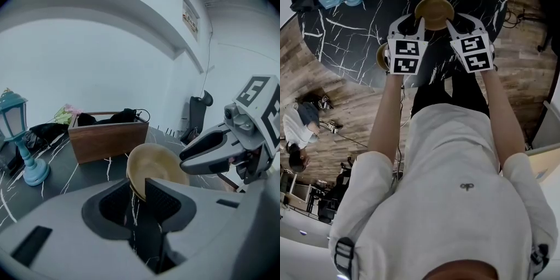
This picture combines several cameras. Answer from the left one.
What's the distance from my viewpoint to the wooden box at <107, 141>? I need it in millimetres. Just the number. 186
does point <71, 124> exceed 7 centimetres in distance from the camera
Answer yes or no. yes
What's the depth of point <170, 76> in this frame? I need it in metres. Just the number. 0.714
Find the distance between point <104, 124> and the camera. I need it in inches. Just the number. 8.4
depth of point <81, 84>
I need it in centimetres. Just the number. 32.9
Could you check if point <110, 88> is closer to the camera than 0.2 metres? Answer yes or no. no
